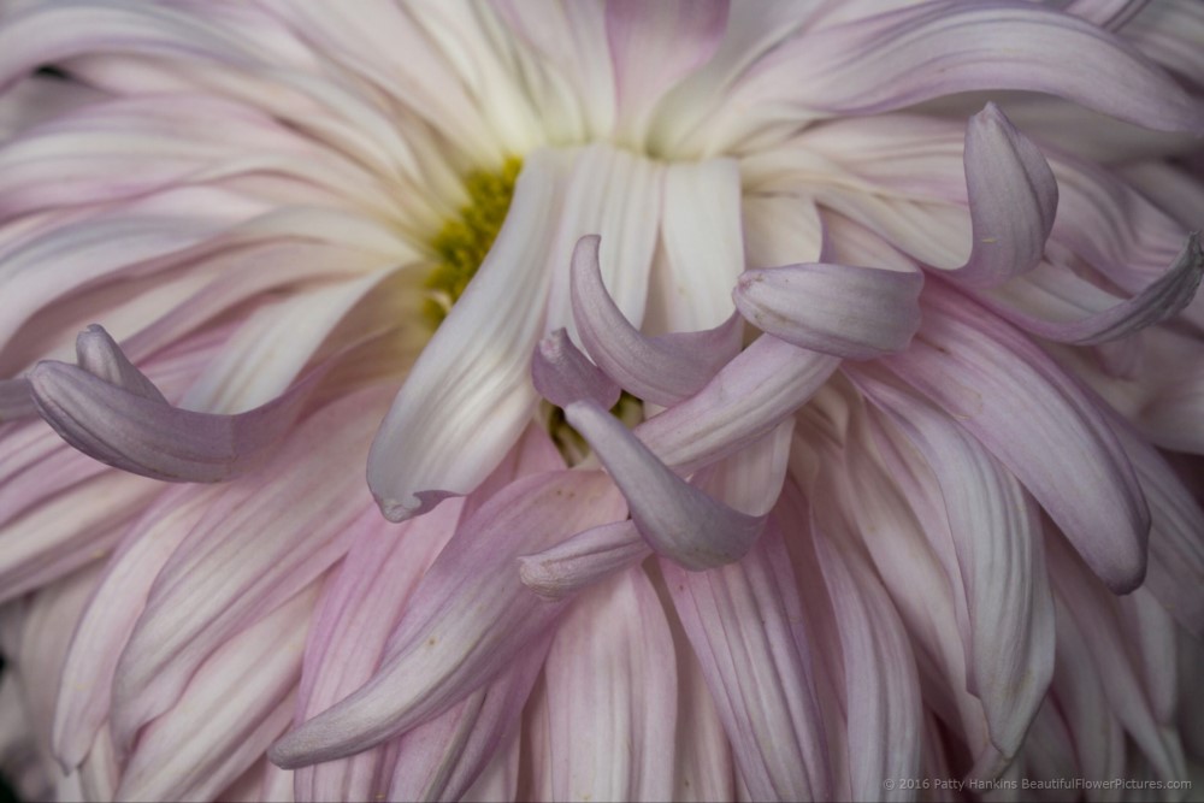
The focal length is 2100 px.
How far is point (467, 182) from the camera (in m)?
0.225
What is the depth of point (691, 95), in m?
0.205
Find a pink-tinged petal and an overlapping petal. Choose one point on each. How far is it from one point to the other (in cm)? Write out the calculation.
Pink-tinged petal: pixel (977, 556), depth: about 17.5 cm
Overlapping petal: pixel (460, 615), depth: about 17.8 cm
Gap in the image plane: about 4.4 cm
Depth gap = 17.8 - 17.5 = 0.3 cm
Straight-line distance = sqrt(gap in the image plane^2 + depth gap^2) = sqrt(4.4^2 + 0.3^2) = 4.4 cm
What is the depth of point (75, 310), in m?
0.206
